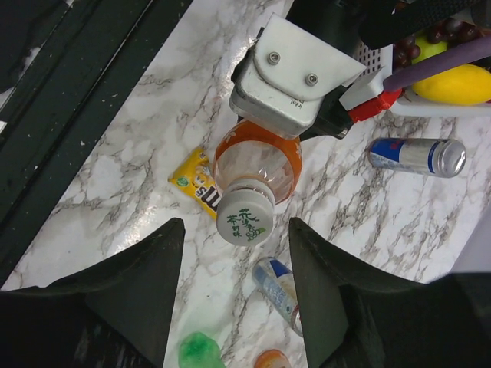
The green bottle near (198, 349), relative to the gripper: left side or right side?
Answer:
Left.
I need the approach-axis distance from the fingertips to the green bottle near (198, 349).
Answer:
1.6 centimeters.
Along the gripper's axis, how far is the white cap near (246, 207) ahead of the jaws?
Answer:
0.7 centimeters.
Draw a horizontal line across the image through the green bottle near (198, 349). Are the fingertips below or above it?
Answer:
Above.
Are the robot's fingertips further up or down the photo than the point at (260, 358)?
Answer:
Up.
